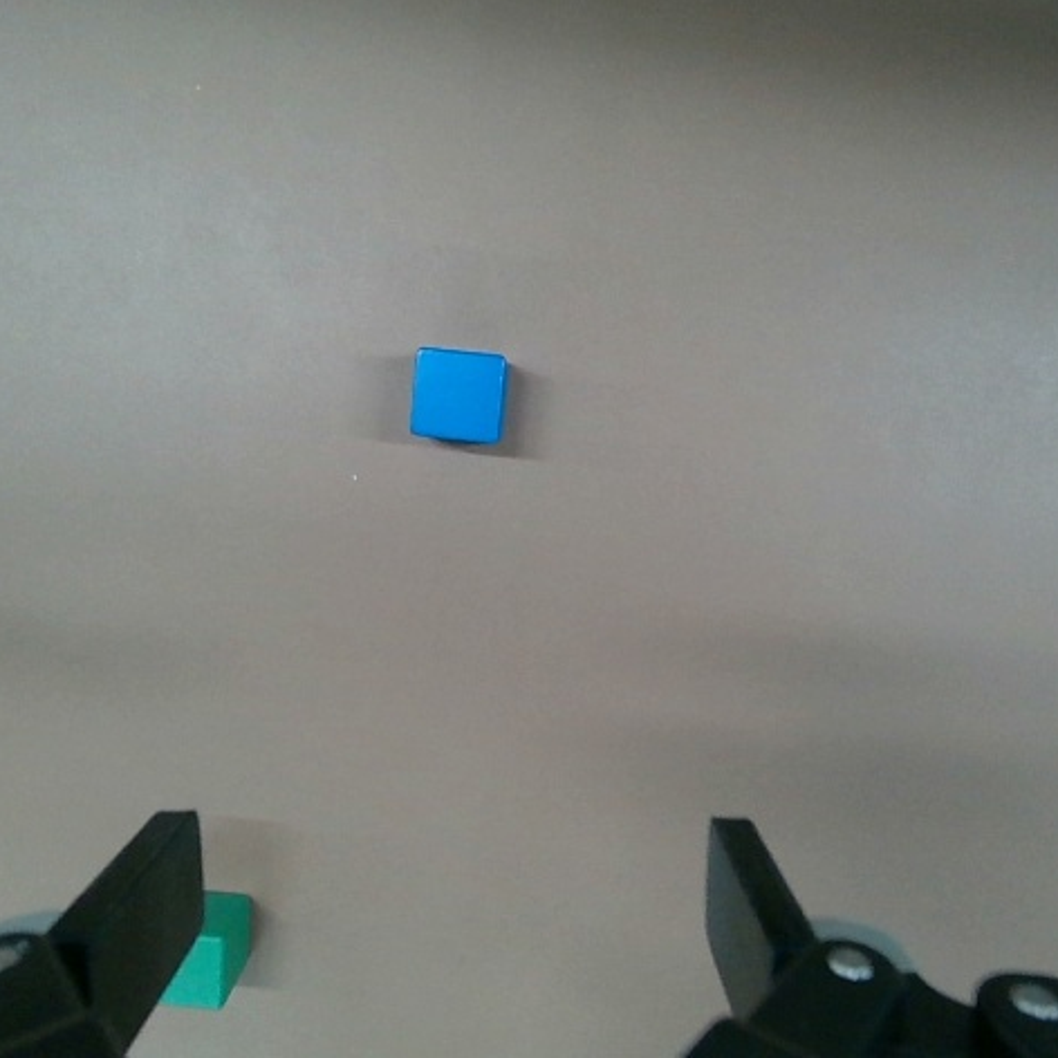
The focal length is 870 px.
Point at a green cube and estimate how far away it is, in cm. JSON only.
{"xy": [205, 980], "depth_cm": 53.2}
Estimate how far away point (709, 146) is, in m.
0.512
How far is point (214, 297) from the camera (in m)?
0.527
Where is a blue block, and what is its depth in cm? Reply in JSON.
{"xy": [458, 386], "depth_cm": 48.3}
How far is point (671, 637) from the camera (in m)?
0.549
